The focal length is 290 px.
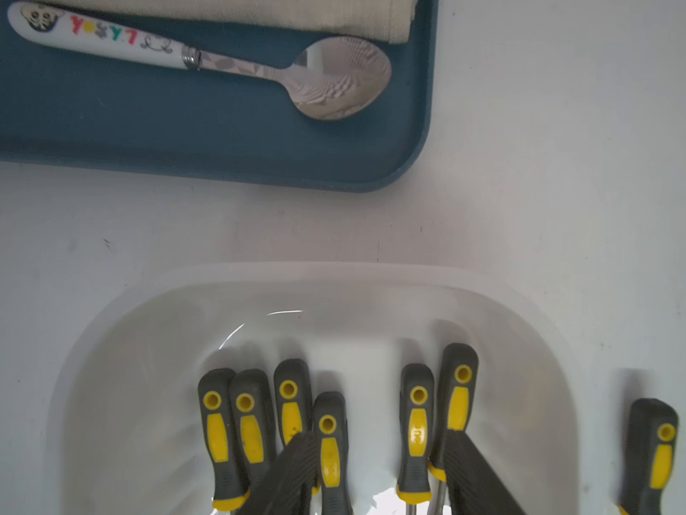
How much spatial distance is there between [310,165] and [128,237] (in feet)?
0.352

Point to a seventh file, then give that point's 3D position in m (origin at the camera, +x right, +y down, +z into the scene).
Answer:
(653, 446), at (0.160, 0.091, 0.133)

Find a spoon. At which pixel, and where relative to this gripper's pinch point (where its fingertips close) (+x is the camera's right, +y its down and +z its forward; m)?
[331, 84], offset (-0.011, -0.138, 0.060)

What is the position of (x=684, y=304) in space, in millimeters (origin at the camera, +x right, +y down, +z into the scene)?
(194, 24, 150)

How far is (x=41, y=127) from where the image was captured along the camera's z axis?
167 millimetres

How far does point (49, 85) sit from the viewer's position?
16.9cm

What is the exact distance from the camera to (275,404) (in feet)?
0.475

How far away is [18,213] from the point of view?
0.556ft

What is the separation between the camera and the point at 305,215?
0.162 meters

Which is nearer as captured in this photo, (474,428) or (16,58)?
(474,428)

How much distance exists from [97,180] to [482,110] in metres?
0.217

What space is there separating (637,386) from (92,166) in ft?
1.028

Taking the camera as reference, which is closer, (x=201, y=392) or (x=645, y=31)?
(x=201, y=392)

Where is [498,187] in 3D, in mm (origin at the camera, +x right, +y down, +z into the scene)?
(88, -37, 159)

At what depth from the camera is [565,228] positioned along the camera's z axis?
0.156m

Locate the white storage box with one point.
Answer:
(331, 278)

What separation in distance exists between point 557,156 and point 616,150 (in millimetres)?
35

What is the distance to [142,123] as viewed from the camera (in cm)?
16.5

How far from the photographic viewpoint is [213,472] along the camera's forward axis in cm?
14.9

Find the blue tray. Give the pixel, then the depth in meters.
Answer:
(152, 128), 0.164 meters
